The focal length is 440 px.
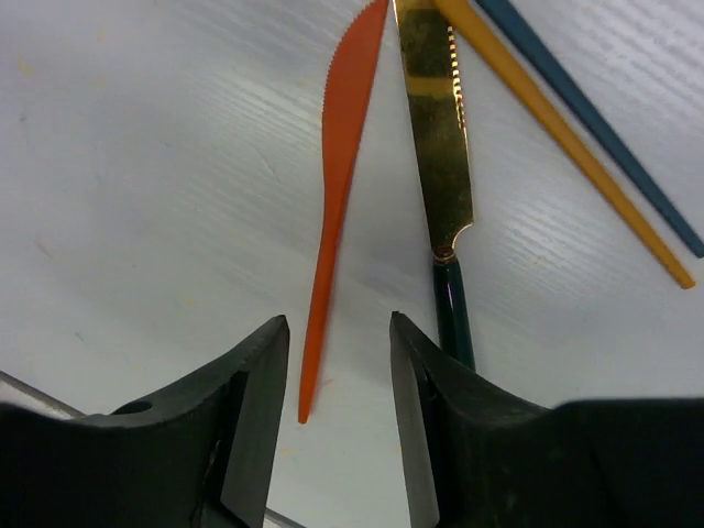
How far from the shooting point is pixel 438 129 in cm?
13.5

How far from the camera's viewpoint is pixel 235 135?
6.15 inches

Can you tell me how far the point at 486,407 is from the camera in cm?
7.1

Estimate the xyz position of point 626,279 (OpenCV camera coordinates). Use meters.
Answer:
(0.094, 0.004, 0.149)

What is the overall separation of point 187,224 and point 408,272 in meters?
0.095

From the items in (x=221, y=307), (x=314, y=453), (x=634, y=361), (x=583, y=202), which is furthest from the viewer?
(x=314, y=453)

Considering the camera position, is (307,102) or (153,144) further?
(153,144)

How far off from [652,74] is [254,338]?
0.130 meters

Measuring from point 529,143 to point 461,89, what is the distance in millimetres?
27

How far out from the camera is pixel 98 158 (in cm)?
17.7

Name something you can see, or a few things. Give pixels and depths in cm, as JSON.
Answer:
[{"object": "yellow stick", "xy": [550, 121], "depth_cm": 12.7}, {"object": "gold knife", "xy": [435, 132], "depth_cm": 13.6}, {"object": "dark blue stick", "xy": [600, 136], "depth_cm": 12.6}, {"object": "orange knife", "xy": [336, 187], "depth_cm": 15.6}]

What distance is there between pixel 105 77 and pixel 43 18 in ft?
0.085

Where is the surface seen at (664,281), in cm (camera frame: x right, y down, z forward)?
(10.6, 0.5, 14.6)

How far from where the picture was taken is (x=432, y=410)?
72 millimetres

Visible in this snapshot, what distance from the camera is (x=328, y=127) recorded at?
5.74 inches

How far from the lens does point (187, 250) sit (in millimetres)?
191

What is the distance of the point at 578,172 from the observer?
0.134m

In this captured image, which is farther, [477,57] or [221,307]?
[221,307]
